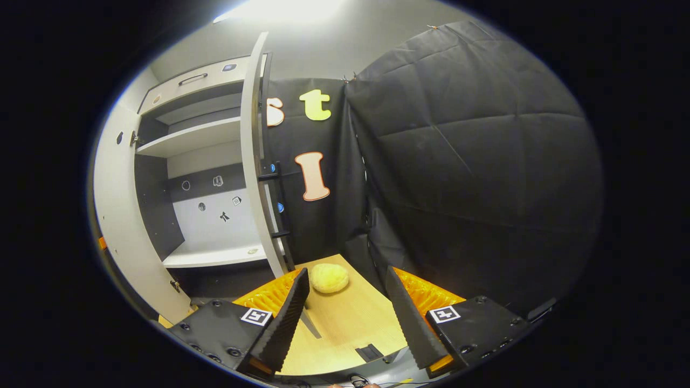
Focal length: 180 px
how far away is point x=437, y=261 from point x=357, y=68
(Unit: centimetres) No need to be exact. 159 cm
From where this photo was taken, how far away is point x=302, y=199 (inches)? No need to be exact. 38 in
